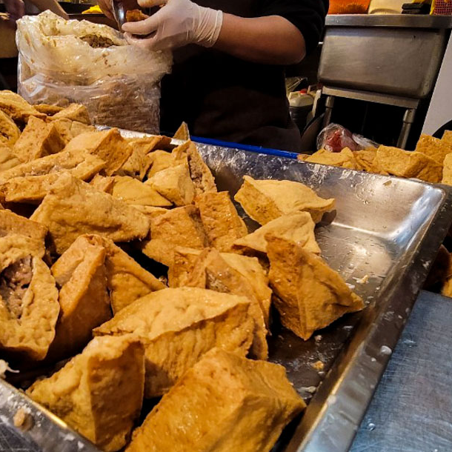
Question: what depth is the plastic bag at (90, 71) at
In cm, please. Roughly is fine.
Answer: 75 cm

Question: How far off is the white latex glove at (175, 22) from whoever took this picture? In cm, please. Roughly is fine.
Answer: 75 cm

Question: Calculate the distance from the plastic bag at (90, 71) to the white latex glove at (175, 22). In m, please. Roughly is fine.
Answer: 0.14 m

